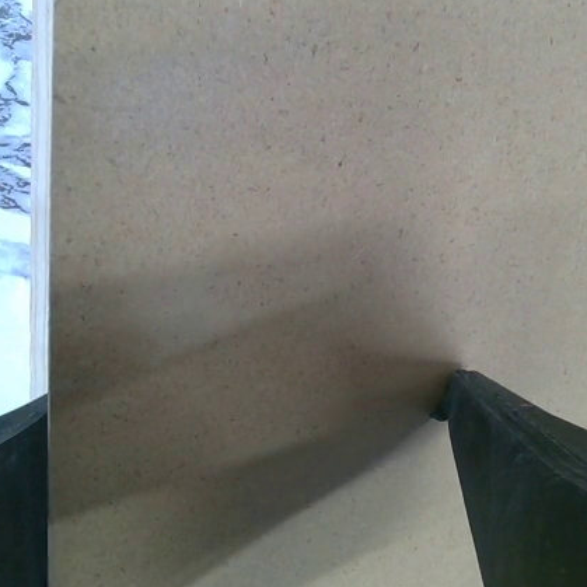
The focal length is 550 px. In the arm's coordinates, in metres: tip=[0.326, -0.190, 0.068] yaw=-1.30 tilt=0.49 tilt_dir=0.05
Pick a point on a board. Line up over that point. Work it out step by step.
Board: pixel (349, 184)
Spot straight below the gripper: (287, 385)
Offset right in the image ≈ 0.014 m
Offset up in the image ≈ 0.055 m
Image right, in the arm's axes = (cos(yaw), sin(yaw)) = (cos(-1.30), sin(-1.30)) = (0.267, -0.964)
Image up, in the arm's axes = (-sin(yaw), cos(yaw)) = (0.964, 0.267)
Move = offset right * image right + offset up * image up = 0.014 * (0.267, -0.964) + 0.055 * (0.964, 0.267) = (0.057, 0.001) m
Goal = tip + move = (0.326, -0.190) + (0.057, 0.001) = (0.383, -0.189) m
Length of the move = sqrt(0.057^2 + 0.001^2) = 0.057 m
Lined up before the move (within 0.02 m)? 0.057 >= 0.02, so no
